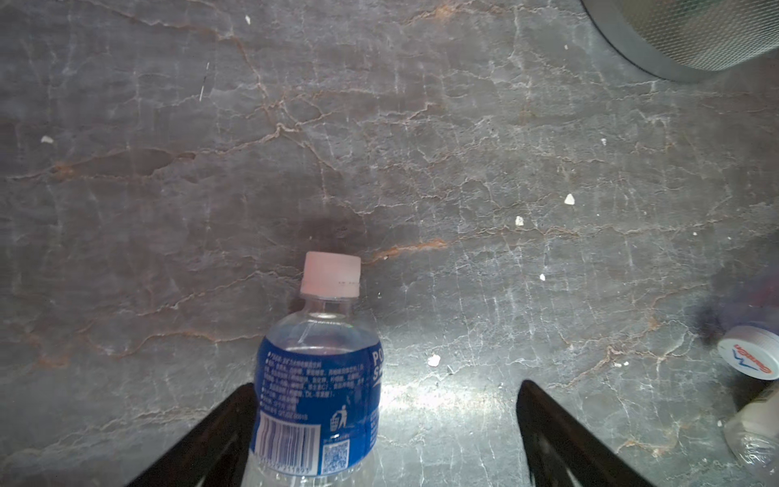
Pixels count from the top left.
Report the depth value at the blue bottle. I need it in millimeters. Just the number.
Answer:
115
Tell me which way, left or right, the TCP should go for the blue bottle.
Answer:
left
